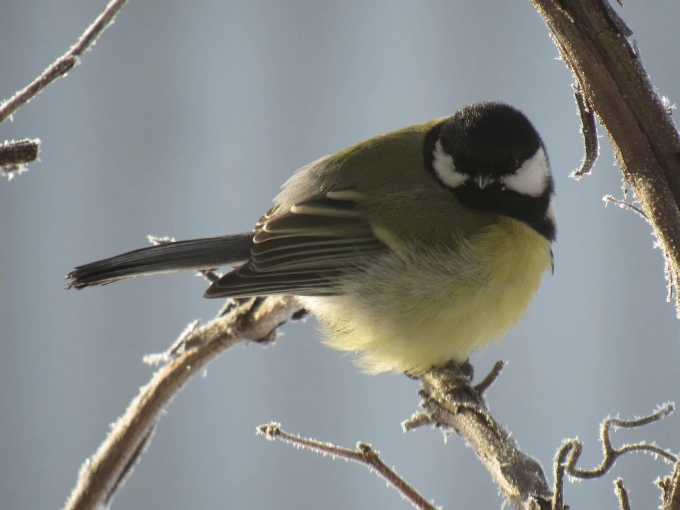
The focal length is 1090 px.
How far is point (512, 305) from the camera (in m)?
0.267
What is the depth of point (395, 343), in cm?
26.8
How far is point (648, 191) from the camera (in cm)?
17.1
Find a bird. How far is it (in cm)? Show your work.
Pixel: (395, 240)
Edge pixels: (68, 285), (551, 210)
Size in the image = sqrt((551 - 68)^2 + (285 - 210)^2) = 489 px
Real size: about 12.2 cm
Distance = focal length * real size / size in the image = 1090 * 12.2 / 489 = 27.2 cm
